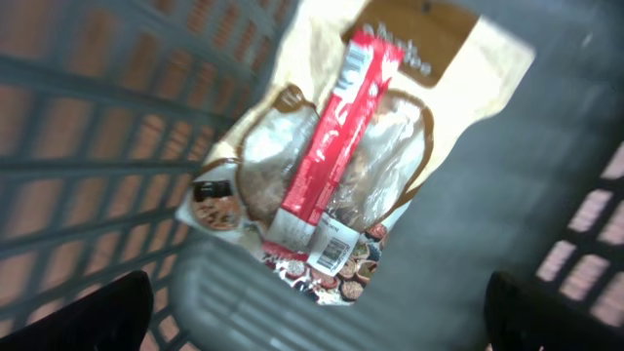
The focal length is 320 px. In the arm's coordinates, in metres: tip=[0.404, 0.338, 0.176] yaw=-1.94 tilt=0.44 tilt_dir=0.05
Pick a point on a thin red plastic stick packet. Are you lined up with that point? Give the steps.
Thin red plastic stick packet: pixel (373, 58)
Going straight down, the gripper lands at: (345, 216)
Error right in the image ~ 0.017 m
Error up in the image ~ 0.103 m
Image right, in the arm's axes = (cos(yaw), sin(yaw)) = (cos(-1.94), sin(-1.94)) = (-0.361, -0.933)
Image up, in the arm's axes = (-sin(yaw), cos(yaw)) = (0.933, -0.361)
Move = error right * image right + error up * image up = 0.017 * (-0.361, -0.933) + 0.103 * (0.933, -0.361) = (0.090, -0.053) m
New position = tip + move = (0.404, 0.338) + (0.090, -0.053) = (0.494, 0.285) m
Distance to move = sqrt(0.090**2 + (-0.053)**2) = 0.104 m
Lined up (within 0.02 m)? 0.104 >= 0.02, so no
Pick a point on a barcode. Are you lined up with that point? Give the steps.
Barcode: pixel (336, 249)
Going straight down, the gripper lands at: (345, 216)
Error right in the image ~ -0.006 m
Error up in the image ~ -0.024 m
Image right, in the arm's axes = (cos(yaw), sin(yaw)) = (cos(-1.94), sin(-1.94)) = (-0.361, -0.933)
Image up, in the arm's axes = (-sin(yaw), cos(yaw)) = (0.933, -0.361)
Move = error right * image right + error up * image up = -0.006 * (-0.361, -0.933) + (-0.024) * (0.933, -0.361) = (-0.020, 0.014) m
New position = tip + move = (0.404, 0.338) + (-0.020, 0.014) = (0.384, 0.352) m
Distance to move = sqrt((-0.020)**2 + 0.014**2) = 0.024 m
Lined up (within 0.02 m)? 0.024 >= 0.02, so no
